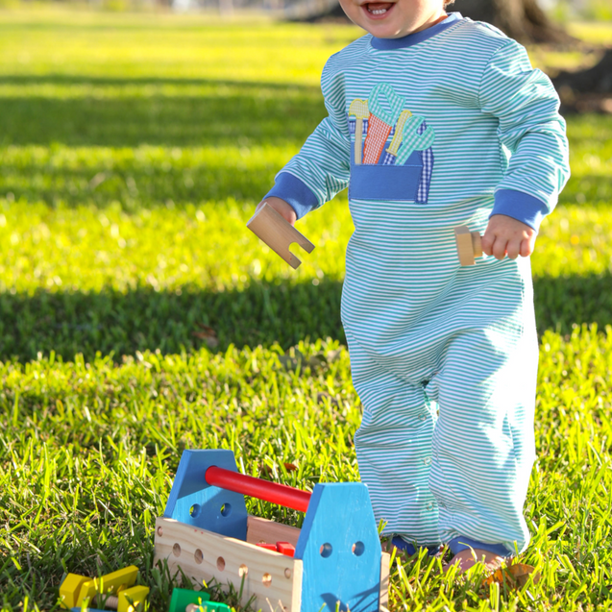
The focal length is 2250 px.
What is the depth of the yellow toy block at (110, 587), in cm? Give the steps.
Edges: (77, 596), (137, 571)
Actual span ≈ 6.4 cm
Span in pixels = √((137 - 77)² + (596 - 571)²) = 65 px
Distance from the camera = focal length · actual span / span in pixels = 2250 · 6.4 / 65 = 221.5 cm
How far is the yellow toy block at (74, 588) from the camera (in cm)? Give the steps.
Edges: (80, 574), (66, 606)
Actual span ≈ 3.4 cm
Span in pixels = √((80 - 66)² + (606 - 574)²) = 35 px
Distance from the camera = focal length · actual span / span in pixels = 2250 · 3.4 / 35 = 218.6 cm
